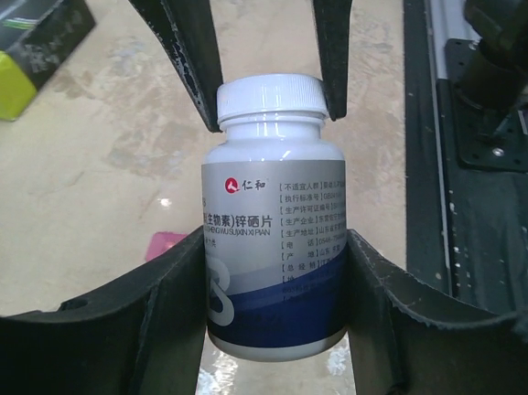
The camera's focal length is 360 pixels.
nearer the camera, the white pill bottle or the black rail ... the white pill bottle
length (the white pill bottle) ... 87 mm
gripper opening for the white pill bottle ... 46 mm
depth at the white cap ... 109 mm
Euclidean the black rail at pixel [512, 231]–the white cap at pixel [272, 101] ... 290 mm
